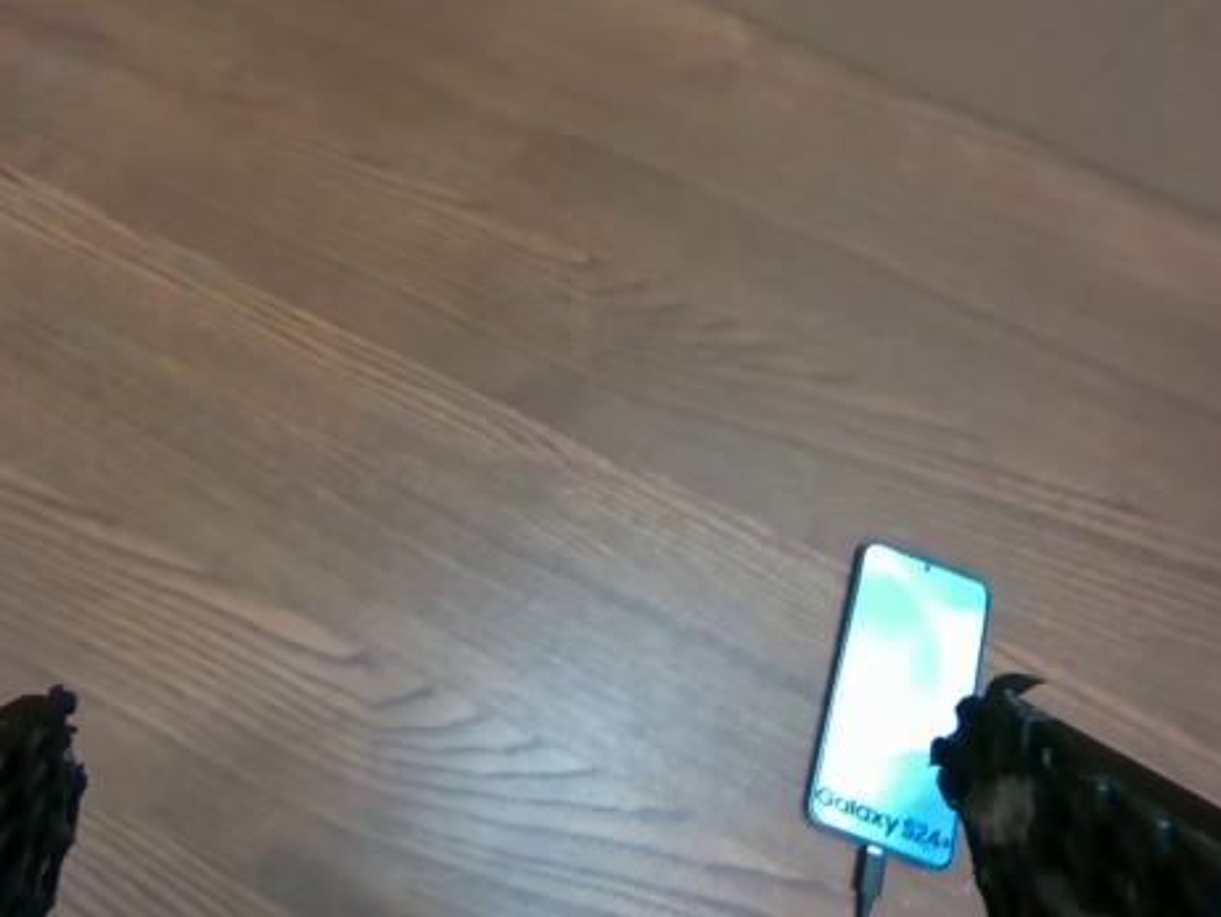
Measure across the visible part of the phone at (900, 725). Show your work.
True span ≈ 15.5 cm
Endpoints: (877, 843), (933, 563)
Span in pixels = √((933 − 877)² + (843 − 563)²) = 286 px
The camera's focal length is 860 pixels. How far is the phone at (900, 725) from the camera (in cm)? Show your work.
Depth = focal length × true span / span in pixels = 860 × 15.5 / 286 = 46.6 cm
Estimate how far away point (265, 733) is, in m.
0.43
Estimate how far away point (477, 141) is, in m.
0.58
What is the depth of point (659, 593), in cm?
47.4
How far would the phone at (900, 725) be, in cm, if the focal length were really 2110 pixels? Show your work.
Depth = focal length × true span / span in pixels = 2110 × 15.5 / 286 = 114.4 cm
